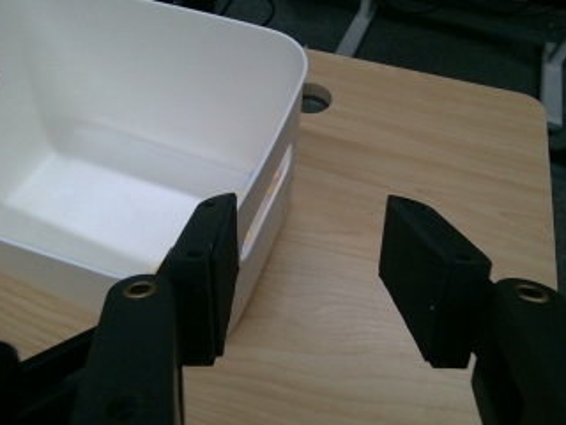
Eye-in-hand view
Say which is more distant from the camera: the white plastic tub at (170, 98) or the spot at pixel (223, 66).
white plastic tub at (170, 98)

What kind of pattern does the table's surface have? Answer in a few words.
Light wood grain

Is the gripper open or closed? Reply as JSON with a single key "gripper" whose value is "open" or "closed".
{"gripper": "open"}

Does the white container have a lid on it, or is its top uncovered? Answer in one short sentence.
The white container's top is uncovered, with no lid on it.

